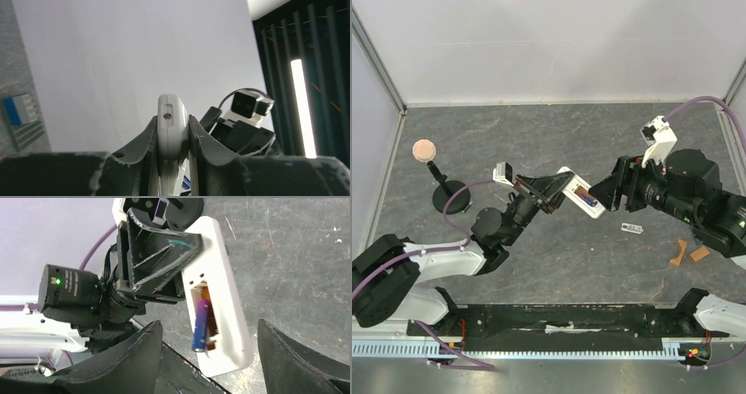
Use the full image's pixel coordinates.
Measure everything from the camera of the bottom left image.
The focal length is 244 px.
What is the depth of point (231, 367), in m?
0.17
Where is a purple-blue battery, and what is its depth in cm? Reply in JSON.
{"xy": [201, 325], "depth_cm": 18.6}
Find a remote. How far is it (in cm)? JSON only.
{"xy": [228, 324], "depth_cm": 17.8}
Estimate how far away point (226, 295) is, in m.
0.18
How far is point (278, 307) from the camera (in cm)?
47.0
